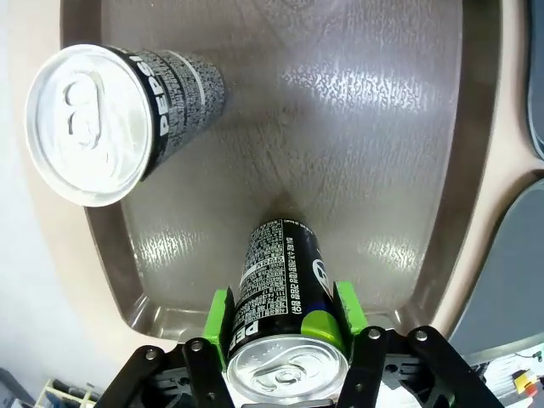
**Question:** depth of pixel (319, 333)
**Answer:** That's 4.0 inches.

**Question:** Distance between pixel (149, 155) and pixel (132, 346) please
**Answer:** 12.6 inches or so.

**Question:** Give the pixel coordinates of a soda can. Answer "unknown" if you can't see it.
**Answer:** (280, 272)

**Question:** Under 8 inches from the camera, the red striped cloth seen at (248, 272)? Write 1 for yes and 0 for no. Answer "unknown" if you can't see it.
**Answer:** unknown

